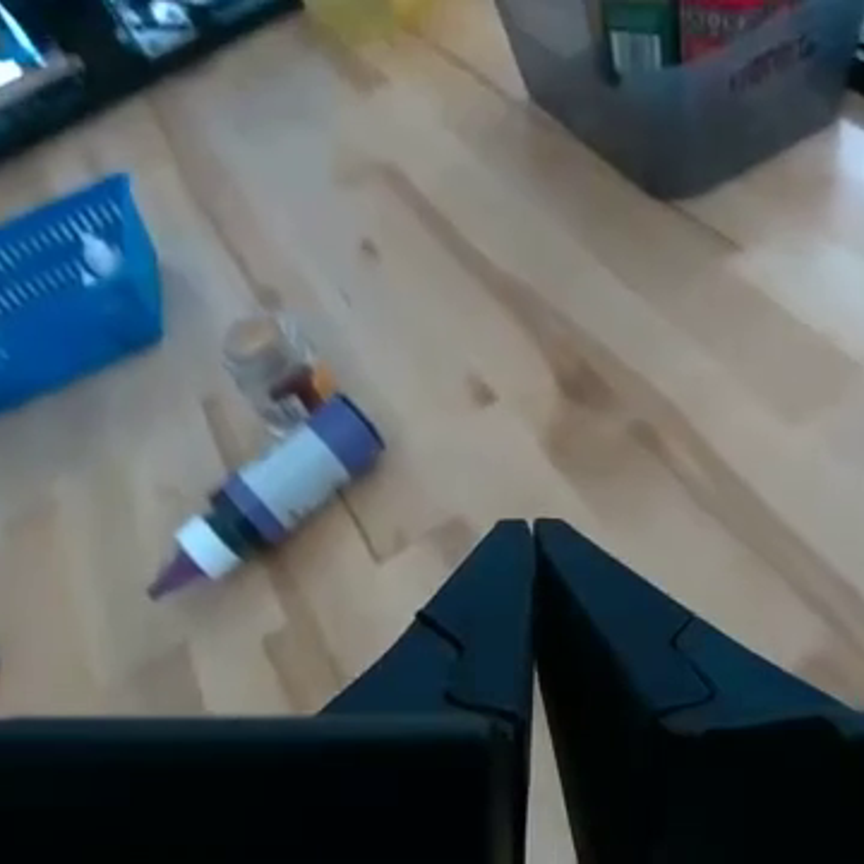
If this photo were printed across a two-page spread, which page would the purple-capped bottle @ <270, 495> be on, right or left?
left
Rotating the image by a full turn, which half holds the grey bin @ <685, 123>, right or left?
right
